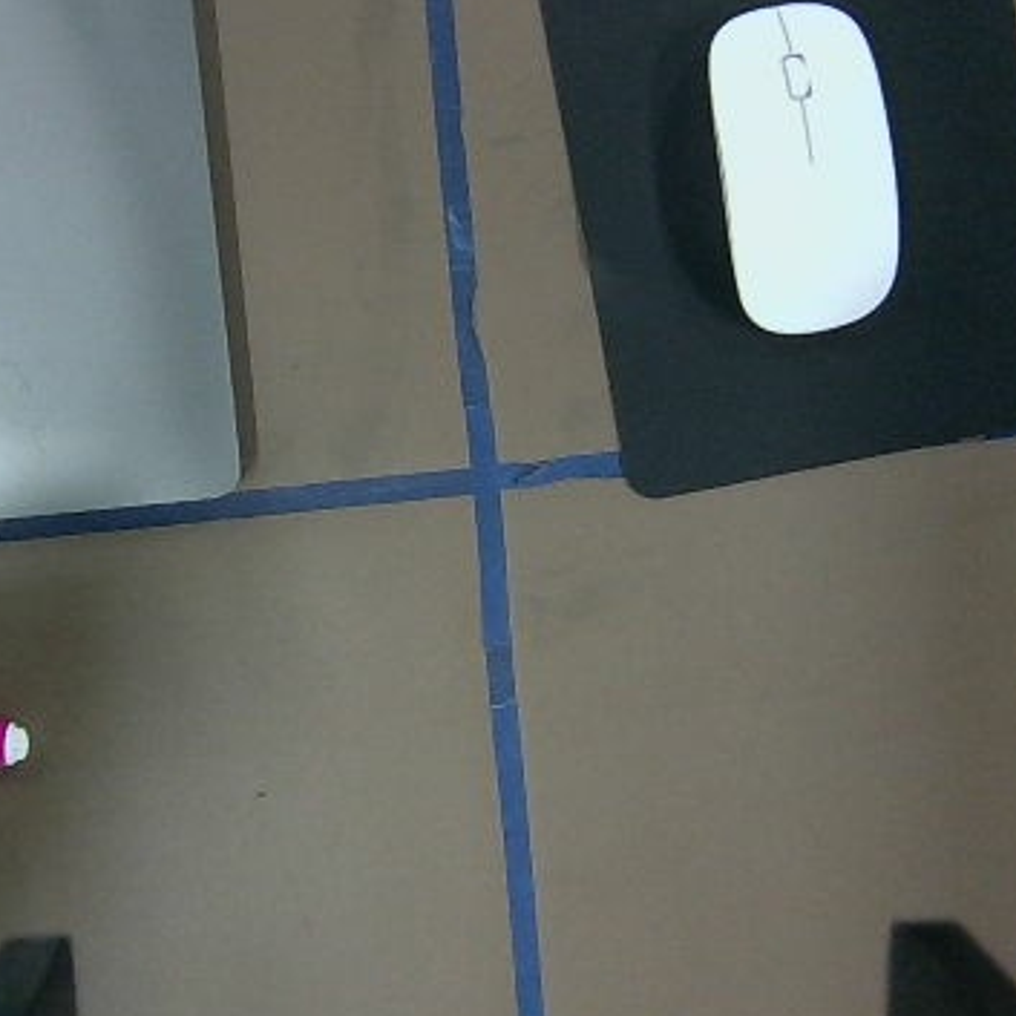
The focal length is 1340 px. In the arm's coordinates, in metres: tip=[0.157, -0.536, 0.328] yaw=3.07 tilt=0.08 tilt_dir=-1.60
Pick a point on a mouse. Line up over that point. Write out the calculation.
Mouse: pixel (792, 76)
Where the gripper would land: (414, 605)
Gap right in the image ≈ 0.132 m
Gap up in the image ≈ 0.182 m
Image right, in the arm's axes = (cos(yaw), sin(yaw)) = (cos(3.07), sin(3.07)) = (-0.997, 0.072)
Image up, in the arm's axes = (-sin(yaw), cos(yaw)) = (-0.072, -0.997)
Move = gap right × image right + gap up × image up = 0.132 × (-0.997, 0.072) + 0.182 × (-0.072, -0.997) = (-0.145, -0.172) m
Target = tip + move = (0.157, -0.536) + (-0.145, -0.172) = (0.012, -0.708) m
Length of the move = √((-0.145)² + (-0.172)²) = 0.225 m
Already lined up (within 0.02 m)? 0.225 ≥ 0.02, so no
